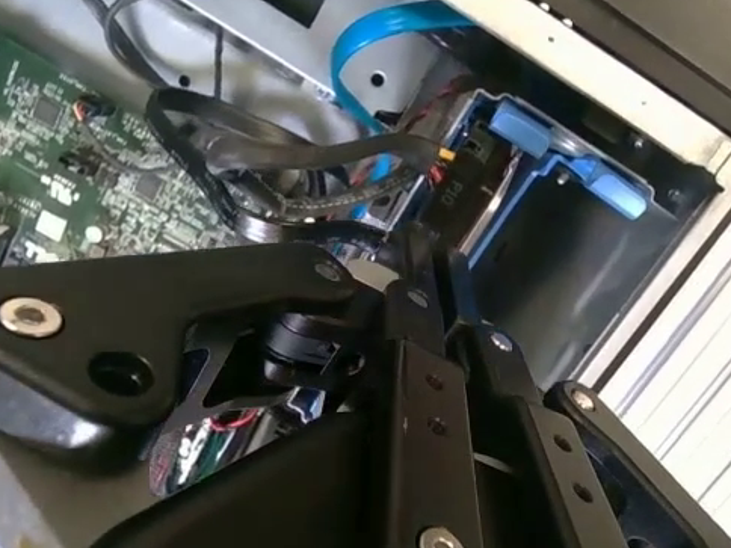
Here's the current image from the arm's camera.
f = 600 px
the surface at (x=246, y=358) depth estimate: 0.108 m
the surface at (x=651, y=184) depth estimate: 0.162 m
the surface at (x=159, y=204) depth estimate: 0.316 m
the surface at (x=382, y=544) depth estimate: 0.063 m
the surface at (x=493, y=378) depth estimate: 0.108 m
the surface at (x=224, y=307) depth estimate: 0.093 m
